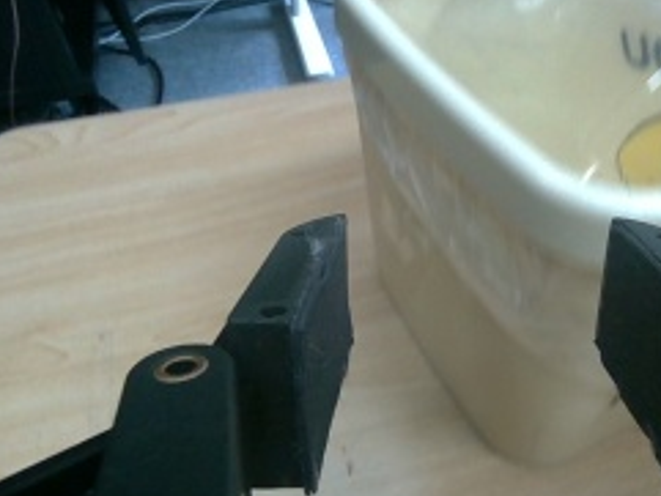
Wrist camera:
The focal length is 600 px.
For the spot at (281,34) and the spot at (58,91), how much farther from the camera is the first?
A. 0.503 meters
B. 0.342 meters
Answer:
B.
What's the distance to the spot at (127,335) from the camera position?
A. 0.143 meters
B. 0.293 meters
C. 0.598 meters
D. 1.223 meters
Answer:
B.
Quick one: depth of the spot at (204,171)?
A. 0.372 meters
B. 0.521 meters
C. 0.266 meters
Answer:
A.
Compute the depth of the spot at (404,478) in camera coordinates.
A. 0.433 meters
B. 0.229 meters
Answer:
B.
